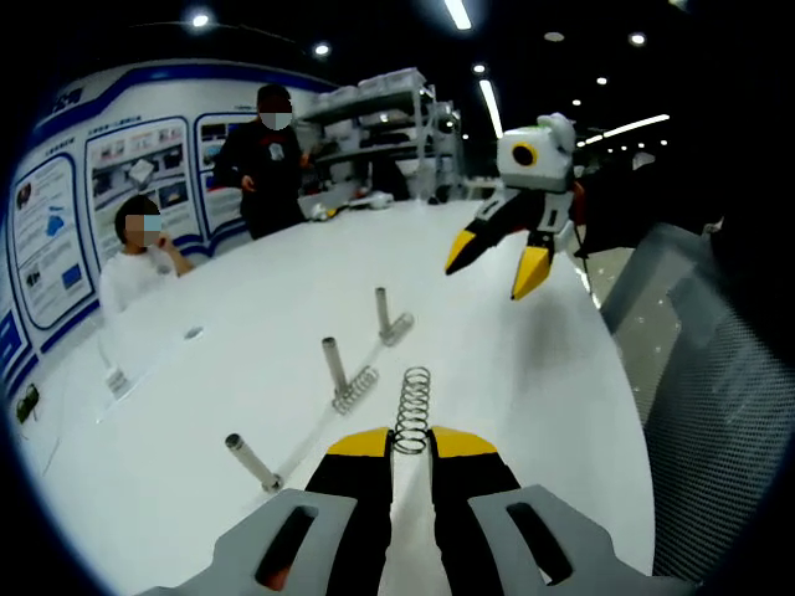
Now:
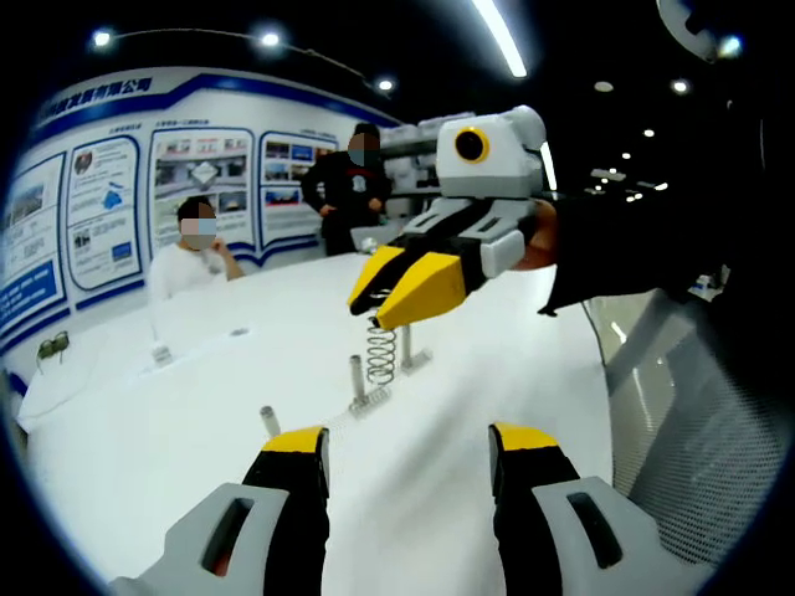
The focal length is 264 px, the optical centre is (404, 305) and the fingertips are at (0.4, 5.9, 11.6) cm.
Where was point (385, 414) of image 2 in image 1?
[376, 403]
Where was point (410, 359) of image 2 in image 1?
[389, 328]
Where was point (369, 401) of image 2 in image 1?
[354, 390]
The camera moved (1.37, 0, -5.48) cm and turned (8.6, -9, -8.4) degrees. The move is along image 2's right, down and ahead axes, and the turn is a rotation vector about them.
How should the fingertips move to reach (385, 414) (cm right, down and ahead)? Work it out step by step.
In image 1: (376, 403)
Lens distortion: too large to triangulate
Depth by eye ≈ 25.8 cm
Right of the camera ≈ -2.0 cm
Down from the camera ≈ 11.4 cm
Offset = (right, down, depth) - fingertips = (-2.0, 11.4, 25.8) - (0.4, 5.9, 11.6) = (-2.4, 5.5, 14.2) cm
Between the fingers? no
